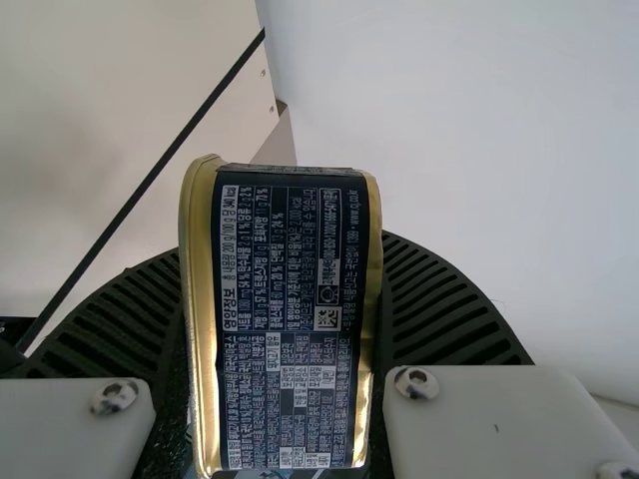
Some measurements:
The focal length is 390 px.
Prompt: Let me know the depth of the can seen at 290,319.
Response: Approx. 99 millimetres

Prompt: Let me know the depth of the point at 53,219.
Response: Approx. 512 millimetres

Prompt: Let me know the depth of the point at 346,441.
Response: Approx. 108 millimetres

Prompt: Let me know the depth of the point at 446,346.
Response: Approx. 83 millimetres

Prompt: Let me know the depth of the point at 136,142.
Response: Approx. 573 millimetres

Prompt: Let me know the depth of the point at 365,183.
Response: Approx. 98 millimetres

